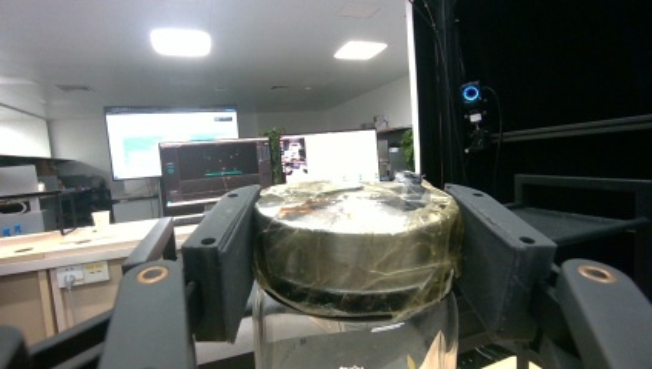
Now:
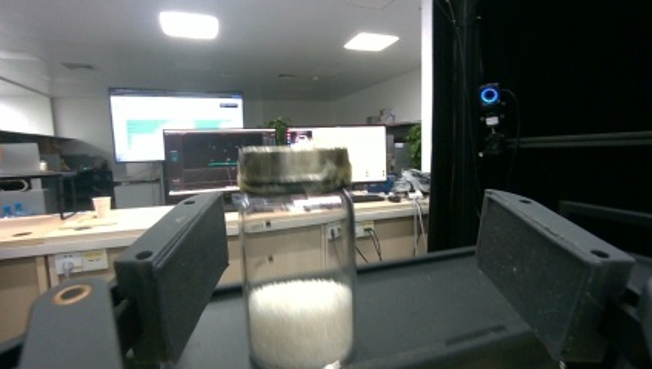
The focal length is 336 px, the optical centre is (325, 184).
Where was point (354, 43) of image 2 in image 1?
[343, 52]
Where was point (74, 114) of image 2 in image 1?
[71, 136]
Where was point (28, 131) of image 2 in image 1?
[25, 154]
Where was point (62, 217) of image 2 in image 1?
[62, 233]
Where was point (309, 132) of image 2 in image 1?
[302, 139]
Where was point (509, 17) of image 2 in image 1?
[485, 19]
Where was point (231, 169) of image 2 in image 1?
[227, 179]
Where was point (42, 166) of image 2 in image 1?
[40, 188]
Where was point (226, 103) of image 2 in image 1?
[221, 117]
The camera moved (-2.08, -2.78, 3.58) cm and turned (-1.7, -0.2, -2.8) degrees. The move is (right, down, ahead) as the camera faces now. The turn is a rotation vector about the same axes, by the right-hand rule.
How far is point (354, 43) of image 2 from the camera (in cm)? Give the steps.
In image 1: (343, 52)
Lens distortion: small
Corrected for the turn = (343, 52) rotated by (1.7, 0.2, 2.8) degrees = (351, 41)
Shift in x = 351 − 354 = -3 px, too small to triangulate
Depth by eye ≈ 425.7 cm
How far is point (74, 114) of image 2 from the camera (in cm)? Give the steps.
In image 1: (71, 136)
Lens distortion: small
Corrected for the turn = (71, 136) rotated by (1.7, 0.2, 2.8) degrees = (74, 114)
Shift in x = 74 − 74 = 0 px, too small to triangulate
Depth by eye ≈ 510.8 cm
